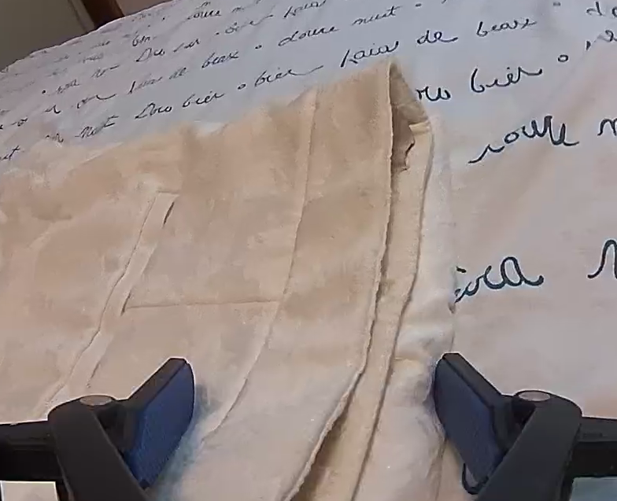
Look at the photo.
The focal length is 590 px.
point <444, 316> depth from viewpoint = 6.3 inches
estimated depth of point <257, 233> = 7.4 inches
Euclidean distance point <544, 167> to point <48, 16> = 62.6 inches
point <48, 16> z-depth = 56.1 inches
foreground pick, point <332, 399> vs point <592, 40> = Point <332, 399>
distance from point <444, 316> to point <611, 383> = 2.0 inches
